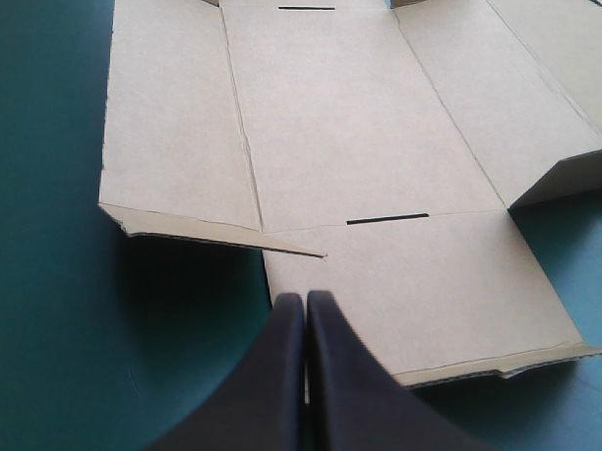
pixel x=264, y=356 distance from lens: 87 mm
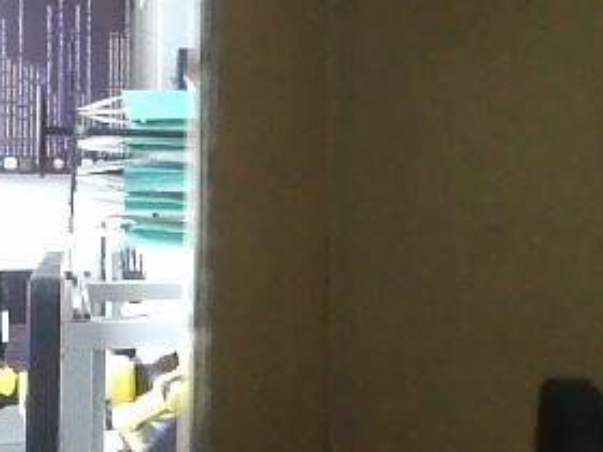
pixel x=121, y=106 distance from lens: 3245 mm
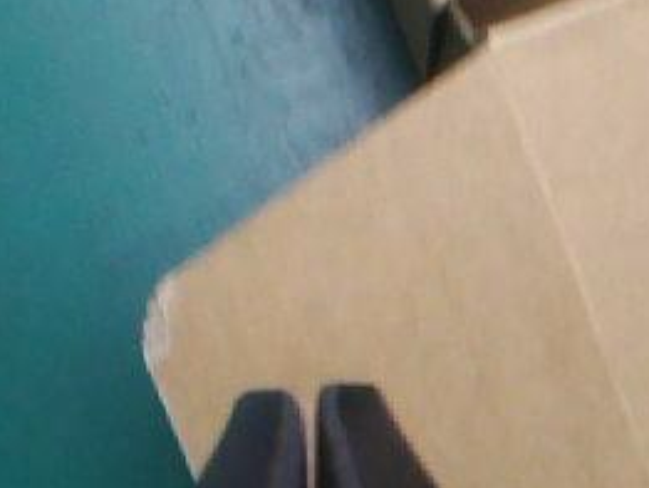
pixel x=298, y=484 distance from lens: 100 mm
